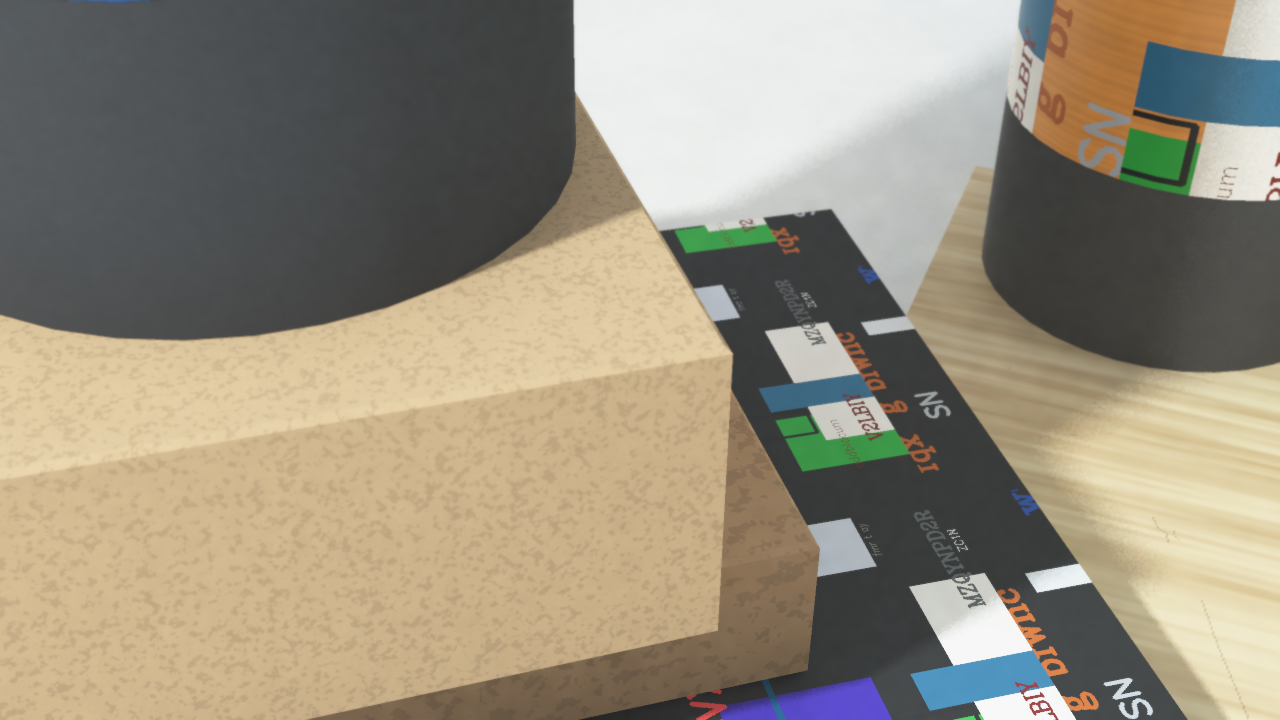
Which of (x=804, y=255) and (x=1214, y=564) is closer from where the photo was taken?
(x=1214, y=564)

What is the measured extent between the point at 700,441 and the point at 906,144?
0.237 meters

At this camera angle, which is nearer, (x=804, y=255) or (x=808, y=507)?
(x=808, y=507)

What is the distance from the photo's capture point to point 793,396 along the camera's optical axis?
287mm

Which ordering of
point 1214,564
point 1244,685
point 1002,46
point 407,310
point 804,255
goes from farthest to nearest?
point 1002,46 > point 804,255 > point 1214,564 > point 1244,685 > point 407,310

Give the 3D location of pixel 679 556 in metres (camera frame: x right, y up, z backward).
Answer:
(0.005, -0.024, -0.194)

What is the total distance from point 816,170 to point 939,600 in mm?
169

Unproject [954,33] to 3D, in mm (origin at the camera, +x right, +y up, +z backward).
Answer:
(90, 93, -459)

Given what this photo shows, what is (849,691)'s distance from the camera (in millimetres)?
231

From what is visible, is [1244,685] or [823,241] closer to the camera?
[1244,685]

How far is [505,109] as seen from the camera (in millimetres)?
184

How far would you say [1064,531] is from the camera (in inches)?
11.19

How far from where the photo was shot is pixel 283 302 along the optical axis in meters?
0.177

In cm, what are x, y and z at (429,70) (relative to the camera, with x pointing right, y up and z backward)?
(-2.2, 3.1, -17.1)

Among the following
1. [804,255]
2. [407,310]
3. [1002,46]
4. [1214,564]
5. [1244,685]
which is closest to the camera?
[407,310]

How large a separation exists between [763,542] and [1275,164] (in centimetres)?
14.0

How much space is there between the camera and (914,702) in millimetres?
229

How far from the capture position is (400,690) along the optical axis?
193 millimetres

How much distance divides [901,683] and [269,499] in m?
0.104

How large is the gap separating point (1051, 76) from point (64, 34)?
0.206 m

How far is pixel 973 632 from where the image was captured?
0.789 feet

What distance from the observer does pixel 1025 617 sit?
0.243 m

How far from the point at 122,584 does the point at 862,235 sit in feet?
0.756
